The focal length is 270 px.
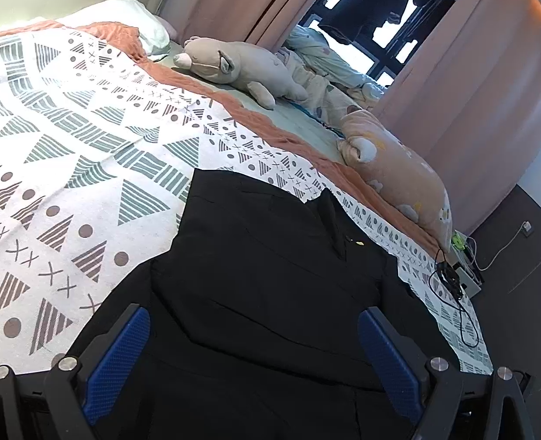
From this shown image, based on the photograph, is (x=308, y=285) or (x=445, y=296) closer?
(x=308, y=285)

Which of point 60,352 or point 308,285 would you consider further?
point 308,285

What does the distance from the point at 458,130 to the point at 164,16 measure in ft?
5.763

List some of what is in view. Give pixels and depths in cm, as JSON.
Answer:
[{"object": "grey plush animal", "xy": [240, 68], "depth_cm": 83.8}, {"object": "large black collared garment", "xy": [266, 287], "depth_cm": 27.0}, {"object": "peach plush pillow", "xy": [397, 173], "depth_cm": 87.3}]

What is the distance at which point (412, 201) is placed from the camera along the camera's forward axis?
89.2 centimetres

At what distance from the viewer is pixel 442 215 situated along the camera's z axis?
36.71 inches

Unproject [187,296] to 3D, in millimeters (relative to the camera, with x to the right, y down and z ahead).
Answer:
(-69, 64, 215)

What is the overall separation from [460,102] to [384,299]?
4.741 feet

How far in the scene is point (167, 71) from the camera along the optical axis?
2.192 ft

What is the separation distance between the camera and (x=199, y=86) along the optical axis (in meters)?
0.701

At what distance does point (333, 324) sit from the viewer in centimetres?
28.1

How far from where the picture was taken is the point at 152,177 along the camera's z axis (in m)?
0.324

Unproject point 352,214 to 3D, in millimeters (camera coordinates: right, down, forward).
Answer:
(189, -14, 602)

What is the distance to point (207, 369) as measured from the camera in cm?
17.9

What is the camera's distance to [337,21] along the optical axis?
1.307 metres

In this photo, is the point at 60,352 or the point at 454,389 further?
the point at 60,352

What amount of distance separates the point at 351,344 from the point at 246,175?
0.959 feet

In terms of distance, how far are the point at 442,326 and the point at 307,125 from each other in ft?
2.865
